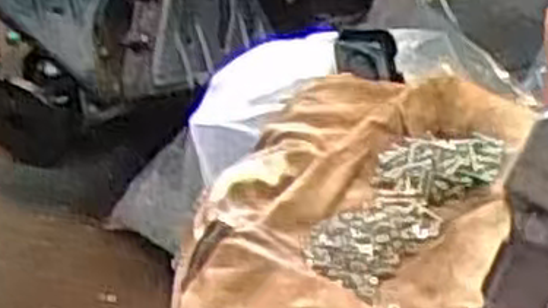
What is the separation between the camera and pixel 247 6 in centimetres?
99.2

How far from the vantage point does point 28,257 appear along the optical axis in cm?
100.6

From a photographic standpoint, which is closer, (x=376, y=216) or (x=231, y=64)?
(x=376, y=216)

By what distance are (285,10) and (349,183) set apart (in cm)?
48.8

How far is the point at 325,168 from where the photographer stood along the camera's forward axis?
0.71m

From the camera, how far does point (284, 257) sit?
2.120ft

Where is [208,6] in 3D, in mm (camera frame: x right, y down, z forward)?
(-57, -128, 957)

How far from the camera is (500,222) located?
69.7cm

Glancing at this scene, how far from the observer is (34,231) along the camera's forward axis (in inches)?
40.58

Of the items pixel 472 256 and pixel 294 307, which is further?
pixel 472 256

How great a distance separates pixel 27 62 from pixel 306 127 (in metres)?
0.36

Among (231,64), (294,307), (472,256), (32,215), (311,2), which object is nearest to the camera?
(294,307)

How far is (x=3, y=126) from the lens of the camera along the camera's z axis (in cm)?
106.2

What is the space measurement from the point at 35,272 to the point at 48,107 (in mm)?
154

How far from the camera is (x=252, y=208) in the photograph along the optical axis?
26.26 inches

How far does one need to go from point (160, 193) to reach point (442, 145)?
335mm

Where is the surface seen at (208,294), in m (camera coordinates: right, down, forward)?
(-0.038, 0.080, 0.622)

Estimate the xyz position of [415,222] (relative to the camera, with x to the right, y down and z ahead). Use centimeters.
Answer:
(8.9, 4.3, 68.8)

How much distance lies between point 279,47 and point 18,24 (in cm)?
24.6

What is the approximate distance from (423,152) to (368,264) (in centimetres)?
10.2

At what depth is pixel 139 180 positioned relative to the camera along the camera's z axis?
100.7 cm

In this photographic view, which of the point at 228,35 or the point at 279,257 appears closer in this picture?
the point at 279,257

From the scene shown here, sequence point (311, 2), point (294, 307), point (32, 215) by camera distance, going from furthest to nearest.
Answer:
point (311, 2) > point (32, 215) > point (294, 307)
